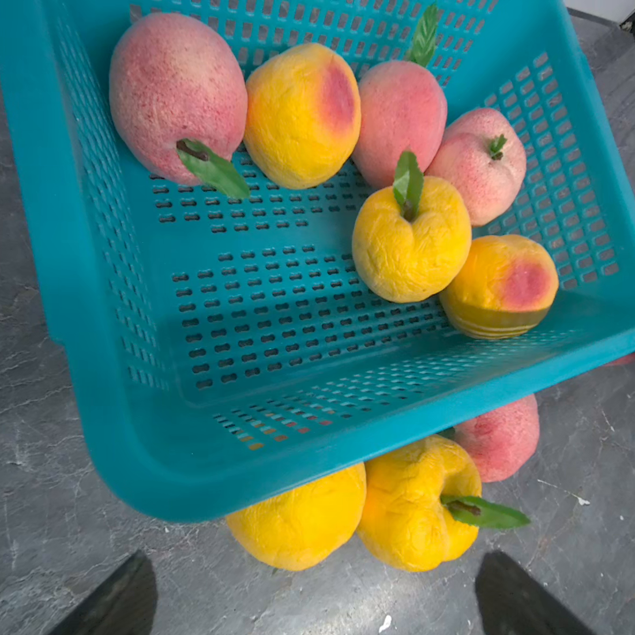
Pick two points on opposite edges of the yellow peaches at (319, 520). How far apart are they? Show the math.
Real span ≈ 6.2 cm
Opposite edges: (246, 550), (365, 502)
Apparent span = sqrt((365 - 246)^2 + (550 - 502)^2) = 128 px
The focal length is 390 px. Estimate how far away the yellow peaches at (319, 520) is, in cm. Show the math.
Depth = focal length * real span / apparent span = 390 * 6.2 / 128 = 18.9 cm
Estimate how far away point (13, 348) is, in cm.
20.0
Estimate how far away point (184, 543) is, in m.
0.216
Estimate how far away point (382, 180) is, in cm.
28.2
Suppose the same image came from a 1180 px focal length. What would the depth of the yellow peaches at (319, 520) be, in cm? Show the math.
Depth = focal length * real span / apparent span = 1180 * 6.2 / 128 = 57.2 cm
